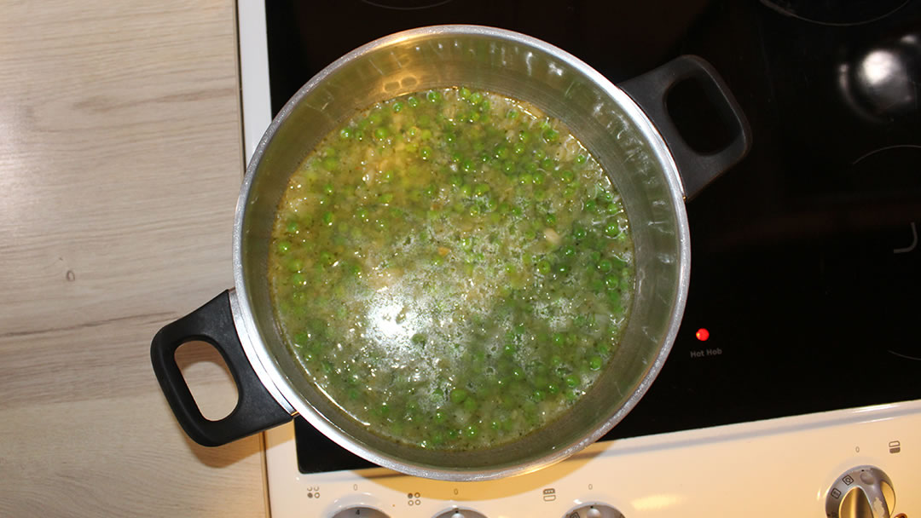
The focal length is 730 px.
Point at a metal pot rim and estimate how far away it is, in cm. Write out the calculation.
Location: (305, 407)
Endpoints: (261, 378), (658, 135)
Apparent span = sqrt((658 - 261)^2 + (378 - 135)^2) = 465 px
Actual span: about 24.6 cm
Depth = focal length * actual span / apparent span = 730 * 24.6 / 465 = 38.6 cm
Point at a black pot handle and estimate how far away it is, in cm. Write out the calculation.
Location: (239, 365)
Endpoints: (183, 317), (244, 436)
Apparent span = sqrt((244 - 183)^2 + (436 - 317)^2) = 134 px
Actual span: about 7.1 cm
Depth = focal length * actual span / apparent span = 730 * 7.1 / 134 = 38.7 cm
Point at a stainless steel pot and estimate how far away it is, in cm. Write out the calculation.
Location: (501, 71)
Endpoints: (165, 383), (732, 99)
Apparent span = sqrt((732 - 165)^2 + (383 - 99)^2) = 634 px
Actual span: about 36.6 cm
Depth = focal length * actual span / apparent span = 730 * 36.6 / 634 = 42.1 cm
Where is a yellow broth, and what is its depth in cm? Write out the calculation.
Location: (450, 269)
Endpoints: (292, 179), (608, 358)
Apparent span = sqrt((608 - 292)^2 + (358 - 179)^2) = 363 px
Actual span: about 22.9 cm
Depth = focal length * actual span / apparent span = 730 * 22.9 / 363 = 46.1 cm
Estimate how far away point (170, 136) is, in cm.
44.1
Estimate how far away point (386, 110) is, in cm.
47.1
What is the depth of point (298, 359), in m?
0.46
